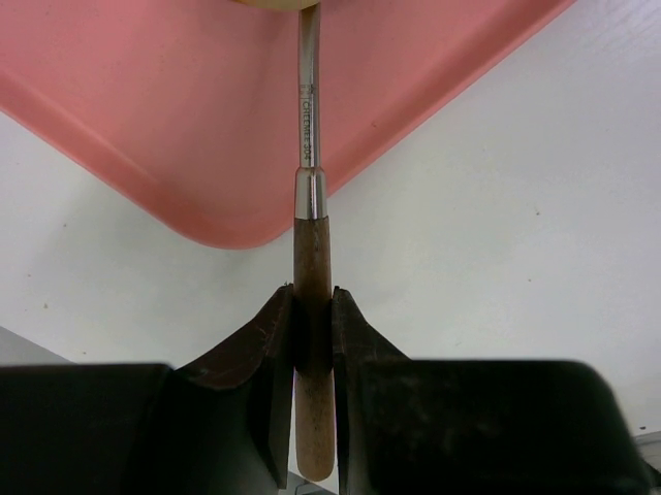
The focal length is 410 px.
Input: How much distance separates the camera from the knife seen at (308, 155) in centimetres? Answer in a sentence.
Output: Seen from the camera, the knife seen at (308, 155) lies at a depth of 11.3 centimetres.
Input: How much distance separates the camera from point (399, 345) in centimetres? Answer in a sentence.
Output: Seen from the camera, point (399, 345) lies at a depth of 23.4 centimetres.
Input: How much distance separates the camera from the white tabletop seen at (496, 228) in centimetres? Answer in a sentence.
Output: Seen from the camera, the white tabletop seen at (496, 228) lies at a depth of 17.4 centimetres.
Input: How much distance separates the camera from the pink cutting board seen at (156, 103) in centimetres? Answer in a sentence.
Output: Seen from the camera, the pink cutting board seen at (156, 103) lies at a depth of 15.3 centimetres.
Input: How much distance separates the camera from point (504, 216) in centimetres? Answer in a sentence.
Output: Seen from the camera, point (504, 216) lies at a depth of 16.9 centimetres.
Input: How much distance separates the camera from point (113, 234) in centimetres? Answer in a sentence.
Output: Seen from the camera, point (113, 234) lies at a depth of 20.1 centimetres.
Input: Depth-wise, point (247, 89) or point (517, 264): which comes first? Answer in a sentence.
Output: Of point (247, 89) and point (517, 264), the lower depth value goes to point (247, 89).
